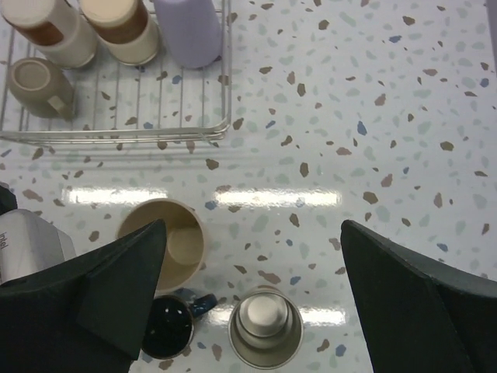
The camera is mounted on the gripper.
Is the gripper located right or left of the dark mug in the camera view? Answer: right
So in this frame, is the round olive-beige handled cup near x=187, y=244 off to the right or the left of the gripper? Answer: left
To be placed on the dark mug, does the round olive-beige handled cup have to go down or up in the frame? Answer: down
